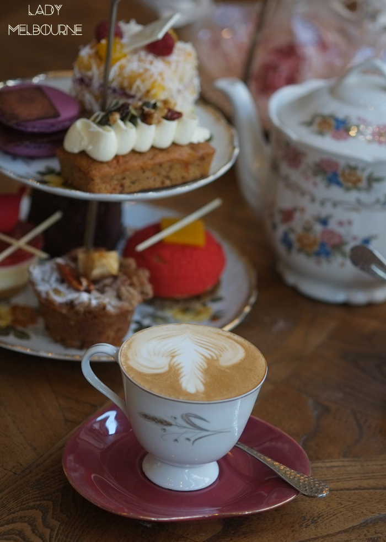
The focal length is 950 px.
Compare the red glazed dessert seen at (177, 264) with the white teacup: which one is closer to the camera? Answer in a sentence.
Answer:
Of the red glazed dessert seen at (177, 264) and the white teacup, the one in front from the camera's view is the white teacup.
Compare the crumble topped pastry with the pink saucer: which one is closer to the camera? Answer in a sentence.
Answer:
Of the crumble topped pastry and the pink saucer, the one in front from the camera's view is the pink saucer.
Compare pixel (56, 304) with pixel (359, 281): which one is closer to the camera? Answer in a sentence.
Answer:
Of pixel (56, 304) and pixel (359, 281), the one in front from the camera's view is pixel (56, 304).
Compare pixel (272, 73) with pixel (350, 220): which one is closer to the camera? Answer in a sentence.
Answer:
Of pixel (272, 73) and pixel (350, 220), the one in front from the camera's view is pixel (350, 220).
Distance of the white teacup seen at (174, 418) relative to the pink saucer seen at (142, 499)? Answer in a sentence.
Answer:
Between the pink saucer seen at (142, 499) and the white teacup seen at (174, 418), the distance is 55 mm.
